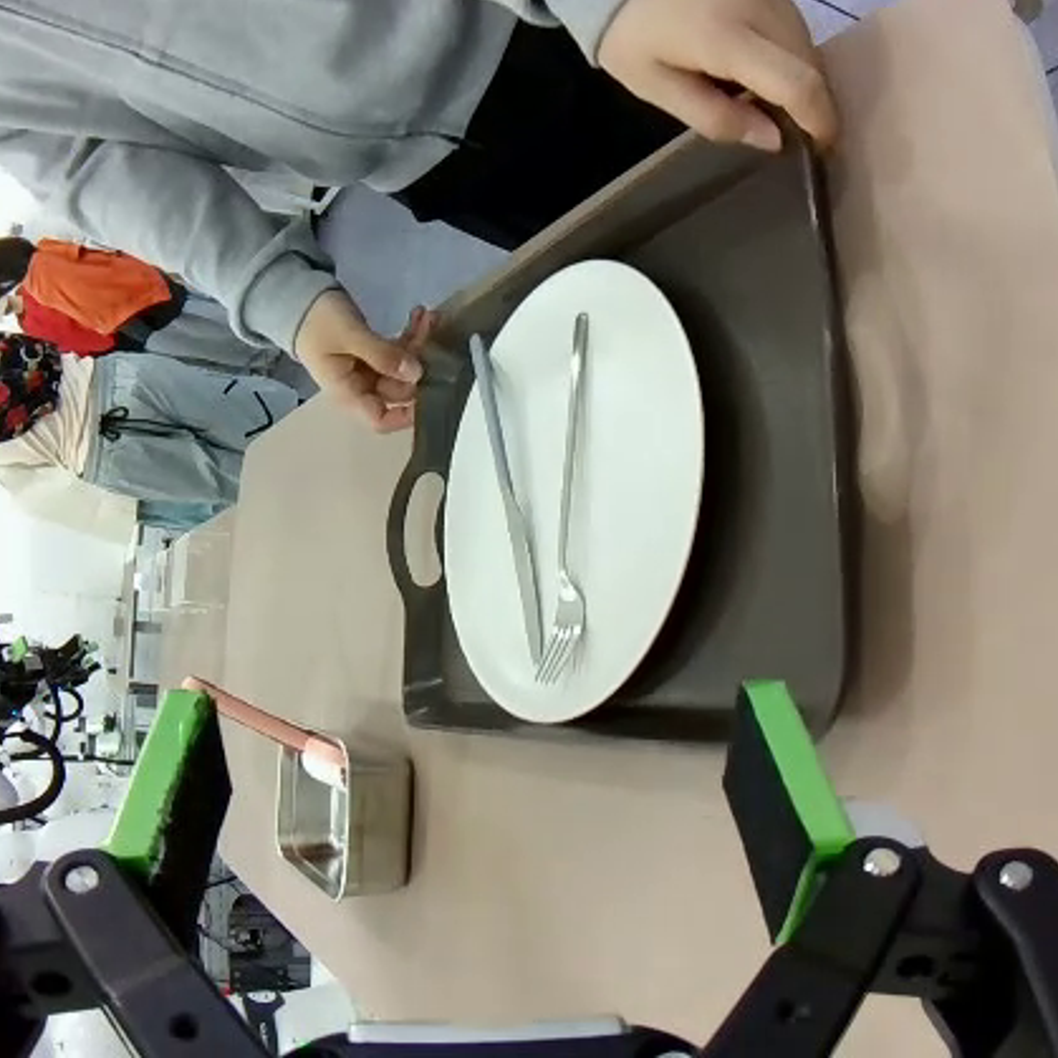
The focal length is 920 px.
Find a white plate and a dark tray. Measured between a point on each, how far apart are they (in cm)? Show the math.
White plate: at (640, 438), depth ~ 46.0 cm
Dark tray: at (725, 225), depth ~ 44.8 cm
Gap in the image plane ~ 11.7 cm
Depth gap = 46.0 - 44.8 = 1.2 cm
Straight-line distance = sqrt(gap in the image plane**2 + depth gap**2) = sqrt(11.7**2 + 1.2**2) = 11.8 cm
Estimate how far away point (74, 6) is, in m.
0.52
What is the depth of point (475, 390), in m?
0.61
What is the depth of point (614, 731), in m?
0.45
